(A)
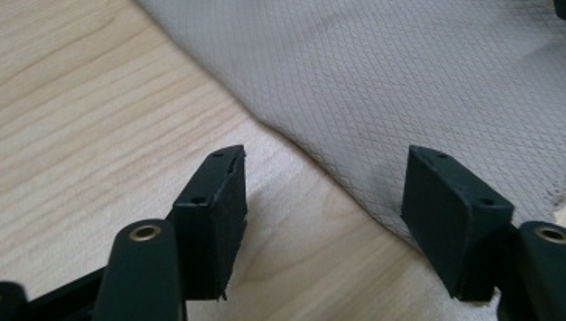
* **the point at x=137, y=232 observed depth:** 3 inches
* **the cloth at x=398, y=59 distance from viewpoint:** 5 inches
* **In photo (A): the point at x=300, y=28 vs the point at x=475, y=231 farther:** the point at x=300, y=28
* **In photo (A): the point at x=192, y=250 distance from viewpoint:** 3 inches
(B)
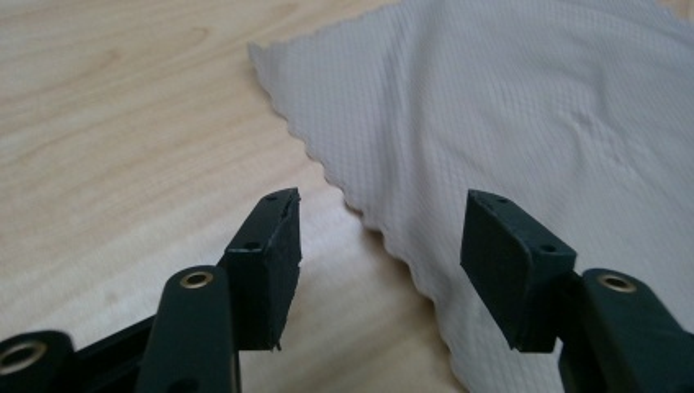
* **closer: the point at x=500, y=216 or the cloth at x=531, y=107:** the point at x=500, y=216
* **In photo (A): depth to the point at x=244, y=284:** 4 inches
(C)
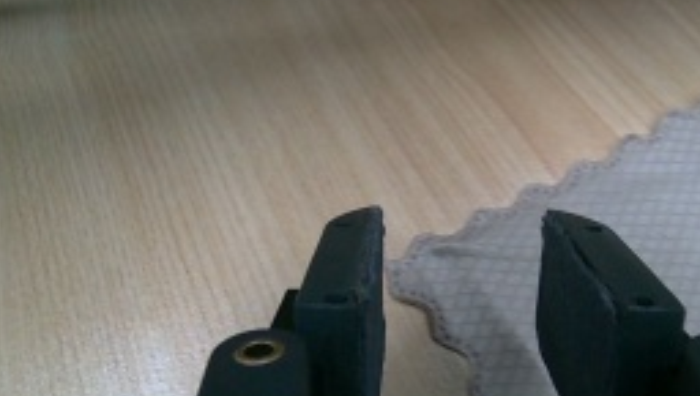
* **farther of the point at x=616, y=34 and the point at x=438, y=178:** the point at x=616, y=34
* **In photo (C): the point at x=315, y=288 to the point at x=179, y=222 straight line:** 3 inches
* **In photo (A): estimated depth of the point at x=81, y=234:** 4 inches
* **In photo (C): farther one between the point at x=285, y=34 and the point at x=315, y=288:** the point at x=285, y=34
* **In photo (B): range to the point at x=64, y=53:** 6 inches
